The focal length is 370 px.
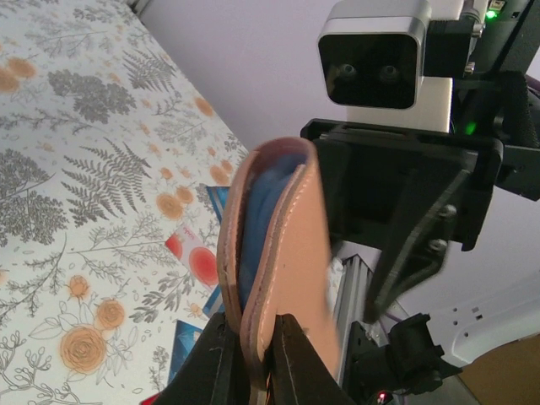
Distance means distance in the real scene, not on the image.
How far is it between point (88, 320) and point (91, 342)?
0.067ft

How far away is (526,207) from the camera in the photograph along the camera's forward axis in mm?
714

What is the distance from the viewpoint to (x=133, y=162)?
1.542ft

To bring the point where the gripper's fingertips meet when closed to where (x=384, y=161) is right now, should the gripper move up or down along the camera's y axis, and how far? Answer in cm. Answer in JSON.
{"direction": "up", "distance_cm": 5.4}

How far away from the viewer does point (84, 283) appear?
33.1cm

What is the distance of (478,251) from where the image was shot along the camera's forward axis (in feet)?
2.532

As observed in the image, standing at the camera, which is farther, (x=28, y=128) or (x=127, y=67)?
(x=127, y=67)

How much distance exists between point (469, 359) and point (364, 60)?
18.34 inches

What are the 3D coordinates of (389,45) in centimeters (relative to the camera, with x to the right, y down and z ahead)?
(4.8, -6.3, 15.1)

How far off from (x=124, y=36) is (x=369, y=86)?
1.940 ft

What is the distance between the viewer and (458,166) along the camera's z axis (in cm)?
16.4

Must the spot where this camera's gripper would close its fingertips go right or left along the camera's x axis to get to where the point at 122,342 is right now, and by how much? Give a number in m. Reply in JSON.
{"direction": "left", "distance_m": 0.132}

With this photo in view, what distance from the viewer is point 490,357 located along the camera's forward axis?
0.846m

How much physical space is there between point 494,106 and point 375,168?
0.106 metres

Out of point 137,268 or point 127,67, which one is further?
point 127,67

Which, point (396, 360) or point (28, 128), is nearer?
point (28, 128)

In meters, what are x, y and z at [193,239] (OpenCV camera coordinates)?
(-0.101, 0.048, 0.476)

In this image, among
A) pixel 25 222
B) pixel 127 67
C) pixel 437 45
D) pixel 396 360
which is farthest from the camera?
pixel 127 67

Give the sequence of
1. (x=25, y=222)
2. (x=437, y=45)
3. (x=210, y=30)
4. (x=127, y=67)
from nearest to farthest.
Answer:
(x=437, y=45) → (x=25, y=222) → (x=127, y=67) → (x=210, y=30)

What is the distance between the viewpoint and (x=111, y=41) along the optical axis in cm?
58.3

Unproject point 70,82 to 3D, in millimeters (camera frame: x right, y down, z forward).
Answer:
(-262, -158, 460)

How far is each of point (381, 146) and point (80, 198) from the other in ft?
1.063

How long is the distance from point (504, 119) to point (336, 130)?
11.5 centimetres

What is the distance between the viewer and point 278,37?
0.706 metres

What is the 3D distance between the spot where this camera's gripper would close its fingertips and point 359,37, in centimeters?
12.4

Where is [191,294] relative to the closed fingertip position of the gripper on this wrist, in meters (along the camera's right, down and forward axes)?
(-0.088, 0.073, 0.329)

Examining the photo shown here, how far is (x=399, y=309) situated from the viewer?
86.0 centimetres
